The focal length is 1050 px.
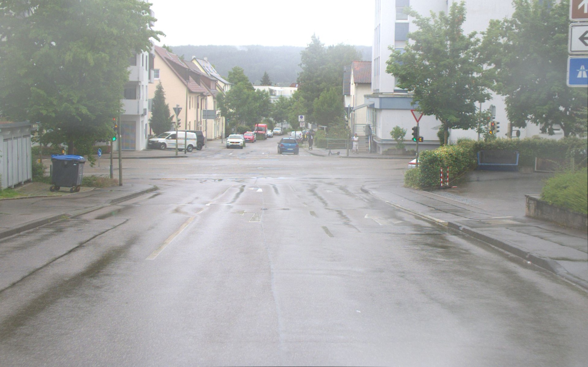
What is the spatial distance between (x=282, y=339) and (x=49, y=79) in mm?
37283

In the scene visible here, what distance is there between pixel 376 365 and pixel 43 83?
39.2 m

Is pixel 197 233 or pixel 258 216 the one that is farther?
pixel 258 216

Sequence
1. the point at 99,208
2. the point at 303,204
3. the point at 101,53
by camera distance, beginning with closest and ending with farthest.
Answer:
the point at 99,208
the point at 303,204
the point at 101,53

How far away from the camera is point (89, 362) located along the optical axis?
25.5 ft

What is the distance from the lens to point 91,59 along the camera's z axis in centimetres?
4091

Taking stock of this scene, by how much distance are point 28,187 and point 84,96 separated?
527cm

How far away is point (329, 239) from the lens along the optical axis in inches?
748

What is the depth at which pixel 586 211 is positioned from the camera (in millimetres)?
20709

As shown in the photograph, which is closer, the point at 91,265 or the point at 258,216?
the point at 91,265

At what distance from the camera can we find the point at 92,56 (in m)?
40.3

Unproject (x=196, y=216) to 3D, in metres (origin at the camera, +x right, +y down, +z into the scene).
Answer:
(-2.25, 0.87, 24.70)

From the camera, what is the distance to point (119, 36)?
43716 mm

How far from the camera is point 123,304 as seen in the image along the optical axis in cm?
1066

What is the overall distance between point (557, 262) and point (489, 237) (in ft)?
17.9

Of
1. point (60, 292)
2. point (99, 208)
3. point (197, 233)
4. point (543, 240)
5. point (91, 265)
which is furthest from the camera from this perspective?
point (99, 208)

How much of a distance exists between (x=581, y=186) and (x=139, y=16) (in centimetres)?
2613

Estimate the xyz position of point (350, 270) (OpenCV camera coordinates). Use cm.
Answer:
(78, 121, 1410)

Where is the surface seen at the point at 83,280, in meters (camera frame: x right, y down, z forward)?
(-2.50, 1.20, 12.58)

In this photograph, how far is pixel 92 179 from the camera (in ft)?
143

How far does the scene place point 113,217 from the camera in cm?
2437

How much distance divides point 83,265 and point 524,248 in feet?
23.9

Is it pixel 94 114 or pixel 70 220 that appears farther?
pixel 94 114
